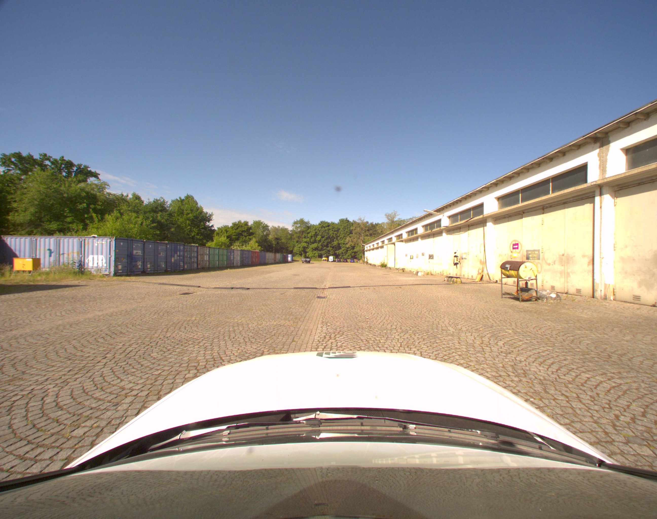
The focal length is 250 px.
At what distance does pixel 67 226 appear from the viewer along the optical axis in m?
32.2

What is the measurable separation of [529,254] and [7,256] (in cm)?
3036

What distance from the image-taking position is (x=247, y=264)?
1622 inches

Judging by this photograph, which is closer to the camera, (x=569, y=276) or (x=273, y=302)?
(x=273, y=302)

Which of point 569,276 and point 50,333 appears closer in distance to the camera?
point 50,333

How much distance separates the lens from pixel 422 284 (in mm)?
13659

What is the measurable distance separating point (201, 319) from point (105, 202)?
4807 centimetres

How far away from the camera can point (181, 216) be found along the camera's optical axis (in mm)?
58677

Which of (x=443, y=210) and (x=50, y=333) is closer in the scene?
(x=50, y=333)

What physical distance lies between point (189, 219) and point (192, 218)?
1.61 feet

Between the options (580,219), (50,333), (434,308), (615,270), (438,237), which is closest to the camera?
(50,333)

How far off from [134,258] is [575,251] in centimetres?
2483

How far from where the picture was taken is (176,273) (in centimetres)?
2167

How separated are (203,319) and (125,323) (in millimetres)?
1615

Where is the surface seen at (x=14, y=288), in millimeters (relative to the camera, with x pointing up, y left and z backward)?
(-1283, 13761, -10630)

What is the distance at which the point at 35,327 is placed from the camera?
5.46 m

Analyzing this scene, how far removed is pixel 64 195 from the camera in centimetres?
3200

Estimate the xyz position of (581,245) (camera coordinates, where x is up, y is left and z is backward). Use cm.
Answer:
(44, -916, -907)

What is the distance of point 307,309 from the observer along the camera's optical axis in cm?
761

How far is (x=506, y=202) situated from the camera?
13.3 m

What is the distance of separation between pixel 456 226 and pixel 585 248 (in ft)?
31.4

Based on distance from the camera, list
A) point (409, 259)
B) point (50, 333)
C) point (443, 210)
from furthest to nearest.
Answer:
point (409, 259)
point (443, 210)
point (50, 333)

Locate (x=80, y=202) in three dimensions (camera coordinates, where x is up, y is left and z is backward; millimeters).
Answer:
(7433, 34209, -33345)
